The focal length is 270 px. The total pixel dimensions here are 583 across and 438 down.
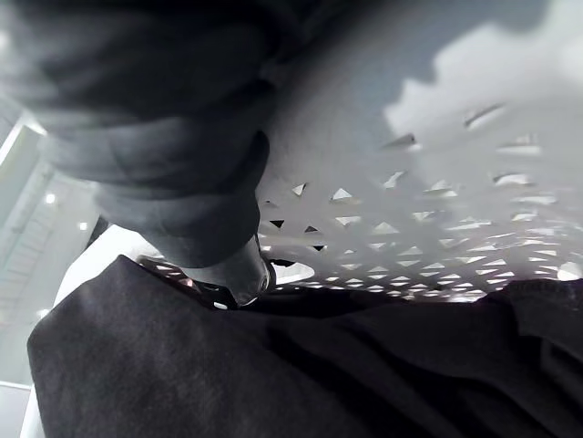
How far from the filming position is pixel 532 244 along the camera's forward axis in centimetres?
10.0

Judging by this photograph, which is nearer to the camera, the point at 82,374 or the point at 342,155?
the point at 342,155

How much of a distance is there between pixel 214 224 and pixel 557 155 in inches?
3.26

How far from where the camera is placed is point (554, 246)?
10.1cm

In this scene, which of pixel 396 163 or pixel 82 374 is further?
pixel 82 374

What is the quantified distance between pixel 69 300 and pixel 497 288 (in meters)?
0.198

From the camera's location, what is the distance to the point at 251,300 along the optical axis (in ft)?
0.392

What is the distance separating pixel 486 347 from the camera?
110mm

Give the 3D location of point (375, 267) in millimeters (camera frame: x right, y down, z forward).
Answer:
(41, 17, 122)

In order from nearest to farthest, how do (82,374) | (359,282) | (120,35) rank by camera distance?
(120,35) → (82,374) → (359,282)

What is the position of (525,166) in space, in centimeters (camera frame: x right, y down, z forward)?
(6.0, -1.5, 6.8)

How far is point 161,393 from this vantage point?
0.301ft

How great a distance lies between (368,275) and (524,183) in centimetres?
7.0

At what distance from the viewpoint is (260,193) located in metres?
0.082

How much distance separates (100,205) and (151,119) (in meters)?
0.029

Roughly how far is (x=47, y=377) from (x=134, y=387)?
4.0cm

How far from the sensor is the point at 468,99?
0.176 feet

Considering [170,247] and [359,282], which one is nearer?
[170,247]

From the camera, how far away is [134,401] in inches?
3.62

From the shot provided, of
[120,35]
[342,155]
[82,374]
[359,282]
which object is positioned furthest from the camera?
[359,282]

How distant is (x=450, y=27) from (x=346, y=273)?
101mm

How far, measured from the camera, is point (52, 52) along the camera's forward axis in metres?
0.037

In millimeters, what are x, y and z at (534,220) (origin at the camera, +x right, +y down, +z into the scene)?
(80, -3, 87)
